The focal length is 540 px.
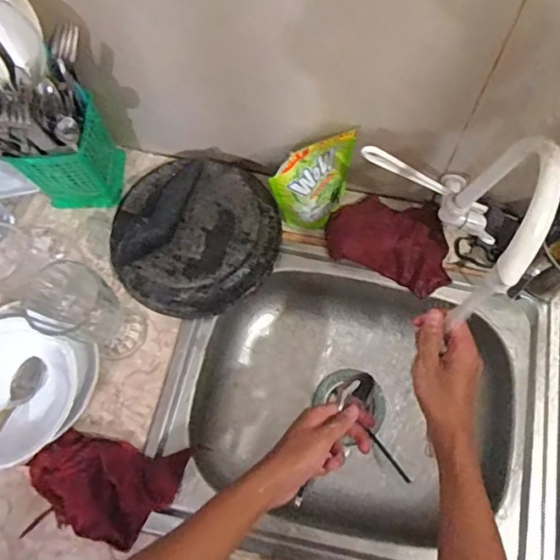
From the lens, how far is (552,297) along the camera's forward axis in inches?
28.86

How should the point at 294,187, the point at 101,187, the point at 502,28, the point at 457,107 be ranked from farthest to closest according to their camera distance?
1. the point at 101,187
2. the point at 294,187
3. the point at 457,107
4. the point at 502,28

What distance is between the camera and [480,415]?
75.7 centimetres

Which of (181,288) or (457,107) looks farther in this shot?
(181,288)

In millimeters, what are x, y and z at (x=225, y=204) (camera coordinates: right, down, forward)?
(-72, -104, 728)

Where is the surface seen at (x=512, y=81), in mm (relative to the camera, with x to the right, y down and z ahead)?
(240, -205, 523)

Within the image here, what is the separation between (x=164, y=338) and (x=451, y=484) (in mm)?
419

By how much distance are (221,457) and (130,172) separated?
44.5 cm

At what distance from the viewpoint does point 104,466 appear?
0.689 meters

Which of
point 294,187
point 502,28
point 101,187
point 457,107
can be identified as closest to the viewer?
point 502,28

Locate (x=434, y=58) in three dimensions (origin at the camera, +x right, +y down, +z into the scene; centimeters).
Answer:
(15.8, -22.7, 52.3)

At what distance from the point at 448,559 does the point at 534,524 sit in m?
0.263

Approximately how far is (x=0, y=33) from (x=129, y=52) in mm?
173

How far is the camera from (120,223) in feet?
2.281

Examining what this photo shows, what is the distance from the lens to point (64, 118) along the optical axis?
607 mm

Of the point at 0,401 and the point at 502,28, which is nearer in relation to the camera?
the point at 502,28

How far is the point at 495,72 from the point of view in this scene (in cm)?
51.2

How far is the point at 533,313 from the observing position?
737mm

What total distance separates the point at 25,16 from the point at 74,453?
1.623 feet

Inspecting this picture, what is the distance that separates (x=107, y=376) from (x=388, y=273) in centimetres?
40.5

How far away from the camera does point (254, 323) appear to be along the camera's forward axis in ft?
2.804

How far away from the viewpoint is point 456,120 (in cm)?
59.6

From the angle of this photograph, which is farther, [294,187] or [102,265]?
[102,265]
